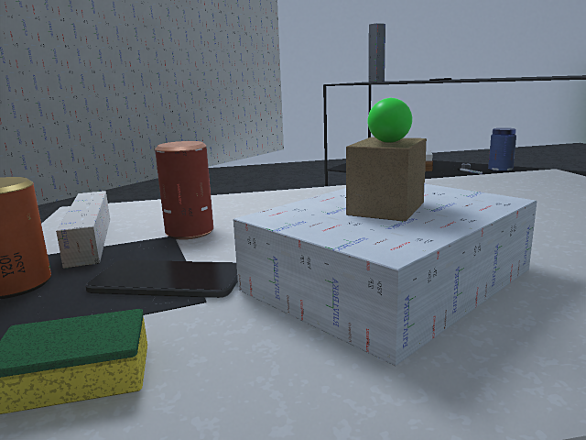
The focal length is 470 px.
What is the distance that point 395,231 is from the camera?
1.284 ft

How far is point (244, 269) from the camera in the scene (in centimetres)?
45.2

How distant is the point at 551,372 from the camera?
1.060 feet

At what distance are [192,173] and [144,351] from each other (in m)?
0.295

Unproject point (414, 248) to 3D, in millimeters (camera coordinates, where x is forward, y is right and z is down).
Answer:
(351, 90, 22)

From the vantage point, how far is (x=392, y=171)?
409 mm

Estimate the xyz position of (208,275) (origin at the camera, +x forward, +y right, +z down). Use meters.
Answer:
(0.483, -0.087, 0.057)

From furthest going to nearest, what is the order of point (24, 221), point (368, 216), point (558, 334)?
point (24, 221) > point (368, 216) > point (558, 334)

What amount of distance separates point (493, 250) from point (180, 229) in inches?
14.95

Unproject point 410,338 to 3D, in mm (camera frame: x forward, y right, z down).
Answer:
(344, 86, 87)

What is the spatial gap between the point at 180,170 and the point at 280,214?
19.6 cm

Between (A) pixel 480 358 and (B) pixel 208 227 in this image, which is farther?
(B) pixel 208 227

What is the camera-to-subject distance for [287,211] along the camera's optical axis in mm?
463

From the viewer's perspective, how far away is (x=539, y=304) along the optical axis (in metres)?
0.417

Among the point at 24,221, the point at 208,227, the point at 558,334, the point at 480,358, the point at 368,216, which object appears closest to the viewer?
the point at 480,358

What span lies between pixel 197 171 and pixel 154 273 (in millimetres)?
161

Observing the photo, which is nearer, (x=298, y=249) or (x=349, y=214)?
(x=298, y=249)

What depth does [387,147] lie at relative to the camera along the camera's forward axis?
407 millimetres

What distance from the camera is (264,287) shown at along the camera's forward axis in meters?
0.434

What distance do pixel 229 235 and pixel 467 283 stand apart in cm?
33.9

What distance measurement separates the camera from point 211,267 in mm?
505

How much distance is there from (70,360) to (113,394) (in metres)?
0.037

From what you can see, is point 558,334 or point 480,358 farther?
point 558,334
